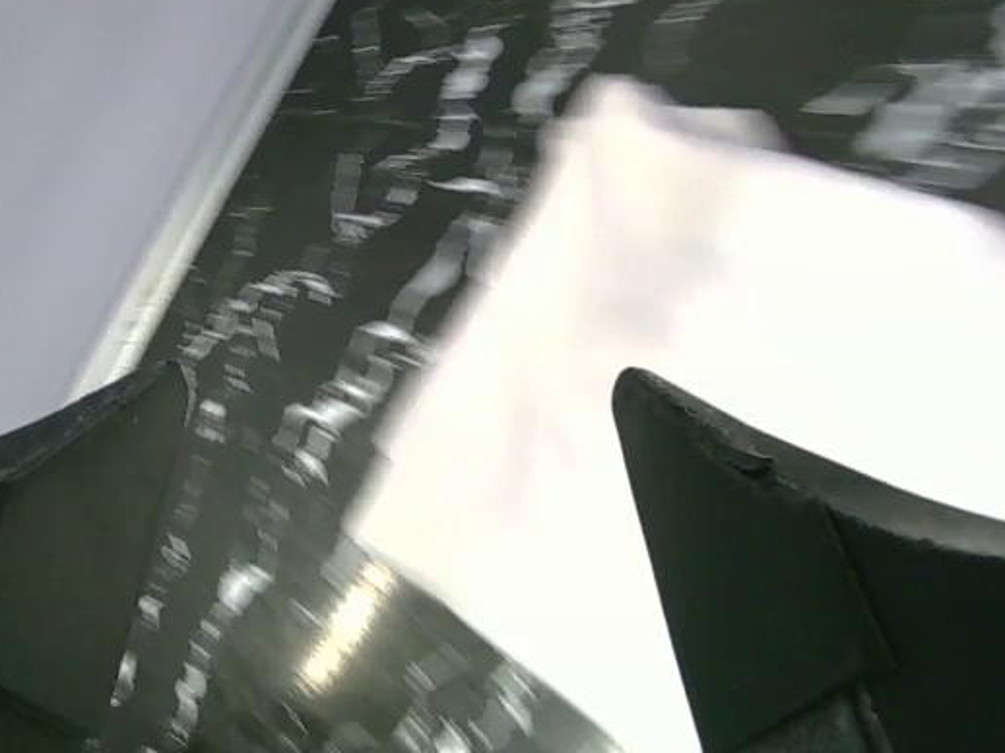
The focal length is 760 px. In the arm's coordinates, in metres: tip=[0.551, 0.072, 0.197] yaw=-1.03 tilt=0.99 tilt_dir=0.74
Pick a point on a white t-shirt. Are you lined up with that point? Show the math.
White t-shirt: pixel (842, 311)
Spot straight below the gripper: (520, 379)
Offset right in the picture ≈ 0.123 m
Offset up in the picture ≈ 0.028 m
Picture right, in the arm's axes = (cos(yaw), sin(yaw)) = (cos(-1.03), sin(-1.03)) = (0.515, -0.857)
Picture up, in the arm's axes = (-sin(yaw), cos(yaw)) = (0.857, 0.515)
Move = offset right × picture right + offset up × picture up = 0.123 × (0.515, -0.857) + 0.028 × (0.857, 0.515) = (0.087, -0.091) m
Goal = tip + move = (0.551, 0.072) + (0.087, -0.091) = (0.638, -0.019) m
Length of the move = √(0.087² + (-0.091)²) = 0.126 m
Lined up (within 0.02 m)? 0.126 ≥ 0.02, so no
